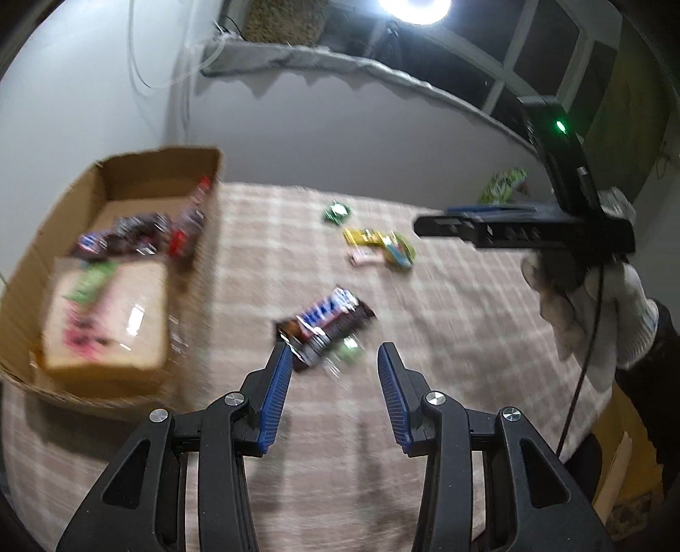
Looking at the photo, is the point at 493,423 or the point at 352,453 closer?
the point at 493,423

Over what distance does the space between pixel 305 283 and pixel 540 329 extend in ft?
1.050

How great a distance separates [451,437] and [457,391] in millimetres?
158

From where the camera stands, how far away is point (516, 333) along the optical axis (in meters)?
0.258

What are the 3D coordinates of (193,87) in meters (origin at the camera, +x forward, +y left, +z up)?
(0.451, 0.359, 0.496)

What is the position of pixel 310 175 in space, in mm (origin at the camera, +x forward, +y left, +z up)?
(733, 73, 321)

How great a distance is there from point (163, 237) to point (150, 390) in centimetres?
11.6

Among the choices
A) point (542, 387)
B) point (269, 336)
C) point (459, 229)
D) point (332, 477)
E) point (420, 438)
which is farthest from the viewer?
point (542, 387)

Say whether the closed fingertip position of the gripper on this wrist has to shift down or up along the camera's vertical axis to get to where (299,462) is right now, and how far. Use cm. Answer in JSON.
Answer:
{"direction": "down", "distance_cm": 7.4}

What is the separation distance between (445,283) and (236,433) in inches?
10.59

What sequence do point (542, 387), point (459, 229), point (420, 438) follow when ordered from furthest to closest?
point (542, 387) → point (459, 229) → point (420, 438)

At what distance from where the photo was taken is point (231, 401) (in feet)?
0.232

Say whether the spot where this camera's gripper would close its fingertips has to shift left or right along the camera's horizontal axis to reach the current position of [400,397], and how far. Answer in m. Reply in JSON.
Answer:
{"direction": "right", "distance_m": 0.022}

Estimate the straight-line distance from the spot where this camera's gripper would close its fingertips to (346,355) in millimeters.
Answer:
59

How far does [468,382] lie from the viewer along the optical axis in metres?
0.199

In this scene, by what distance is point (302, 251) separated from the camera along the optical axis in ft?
0.825

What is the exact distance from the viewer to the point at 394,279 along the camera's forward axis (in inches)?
10.25

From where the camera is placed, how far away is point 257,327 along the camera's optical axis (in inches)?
7.37

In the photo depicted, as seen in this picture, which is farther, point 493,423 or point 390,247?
point 390,247

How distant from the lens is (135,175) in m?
0.217

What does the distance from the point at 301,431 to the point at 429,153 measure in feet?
2.757

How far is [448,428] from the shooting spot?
2.40 inches

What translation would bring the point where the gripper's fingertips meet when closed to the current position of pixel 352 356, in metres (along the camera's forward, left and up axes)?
(0.059, -0.013, -0.020)

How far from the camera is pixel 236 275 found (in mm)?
212

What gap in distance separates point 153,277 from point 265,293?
9.3 centimetres

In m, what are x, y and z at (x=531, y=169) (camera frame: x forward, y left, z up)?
(0.800, -0.831, 0.483)

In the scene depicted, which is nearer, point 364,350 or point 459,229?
point 459,229
